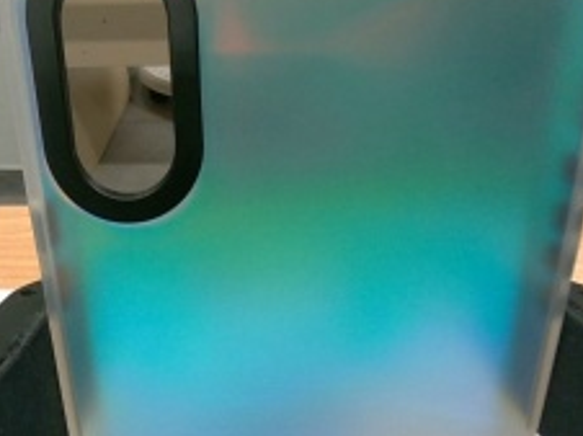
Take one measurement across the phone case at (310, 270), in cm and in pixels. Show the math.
Physical span ≈ 6.4 cm
Opposite edges: (45, 270), (568, 270)
Span in pixels = 568 − 45 = 523 px
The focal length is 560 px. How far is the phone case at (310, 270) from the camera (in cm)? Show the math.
Distance from the camera = focal length × physical span ÷ span in pixels = 560 × 6.4 ÷ 523 = 6.9 cm
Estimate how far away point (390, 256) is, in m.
0.07
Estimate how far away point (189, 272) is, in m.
0.07
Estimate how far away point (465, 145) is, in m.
0.06
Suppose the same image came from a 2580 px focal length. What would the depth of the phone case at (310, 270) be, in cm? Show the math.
Distance from the camera = focal length × physical span ÷ span in pixels = 2580 × 6.4 ÷ 523 = 31.6 cm
